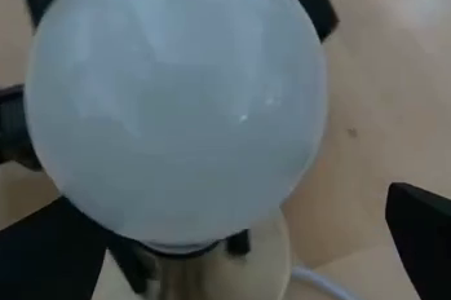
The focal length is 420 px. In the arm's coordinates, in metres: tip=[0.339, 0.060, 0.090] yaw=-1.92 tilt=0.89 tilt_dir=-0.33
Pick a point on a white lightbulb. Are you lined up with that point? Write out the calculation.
White lightbulb: pixel (176, 92)
Where the gripper would land if lowered straight down: (248, 193)
Error right in the picture ≈ -0.015 m
Error up in the picture ≈ 0.001 m
Picture right, in the arm's axes = (cos(yaw), sin(yaw)) = (cos(-1.92), sin(-1.92)) = (-0.342, -0.940)
Picture up, in the arm's axes = (-sin(yaw), cos(yaw)) = (0.940, -0.342)
Move = error right × picture right + error up × picture up = -0.015 × (-0.342, -0.940) + 0.001 × (0.940, -0.342) = (0.006, 0.014) m
Target = tip + move = (0.339, 0.060) + (0.006, 0.014) = (0.345, 0.074) m
Length of the move = √(0.006² + 0.014²) = 0.015 m
Lined up (within 0.02 m)? 0.015 < 0.02, so yes
